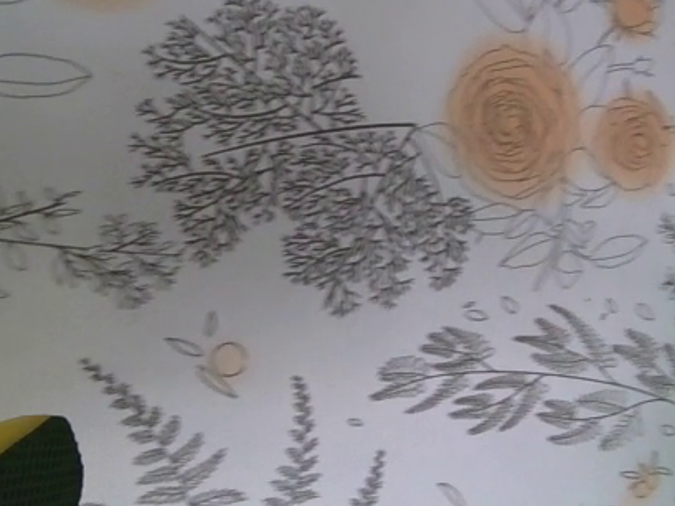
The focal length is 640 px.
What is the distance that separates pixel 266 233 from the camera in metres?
0.14

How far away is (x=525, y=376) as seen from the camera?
0.17 metres

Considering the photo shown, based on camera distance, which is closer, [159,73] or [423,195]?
[159,73]

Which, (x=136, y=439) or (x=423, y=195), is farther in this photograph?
(x=423, y=195)

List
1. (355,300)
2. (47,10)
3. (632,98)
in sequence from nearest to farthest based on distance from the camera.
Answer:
(47,10) → (355,300) → (632,98)

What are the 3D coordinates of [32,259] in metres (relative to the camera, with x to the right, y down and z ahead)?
(-0.057, 0.001, 0.124)

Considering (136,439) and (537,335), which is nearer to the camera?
(136,439)

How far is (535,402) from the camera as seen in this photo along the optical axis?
0.17 m

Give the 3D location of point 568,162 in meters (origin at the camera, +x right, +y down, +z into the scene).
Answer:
(0.062, -0.024, 0.168)

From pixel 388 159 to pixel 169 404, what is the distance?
2.81 inches

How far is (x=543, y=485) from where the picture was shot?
0.564ft

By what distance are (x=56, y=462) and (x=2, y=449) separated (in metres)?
0.01

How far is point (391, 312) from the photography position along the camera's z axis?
15.2 cm

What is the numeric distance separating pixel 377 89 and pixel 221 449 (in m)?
0.09

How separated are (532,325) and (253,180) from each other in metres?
0.08

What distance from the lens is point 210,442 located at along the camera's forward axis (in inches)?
5.45

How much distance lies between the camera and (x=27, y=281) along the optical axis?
4.86 inches

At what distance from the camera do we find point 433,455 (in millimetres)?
159

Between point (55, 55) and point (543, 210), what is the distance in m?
0.12

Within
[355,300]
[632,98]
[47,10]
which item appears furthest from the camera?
[632,98]

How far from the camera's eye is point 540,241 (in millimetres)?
167

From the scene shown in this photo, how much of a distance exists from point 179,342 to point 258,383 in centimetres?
1.9

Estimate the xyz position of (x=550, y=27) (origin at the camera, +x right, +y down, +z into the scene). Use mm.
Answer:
(56, -60, 164)
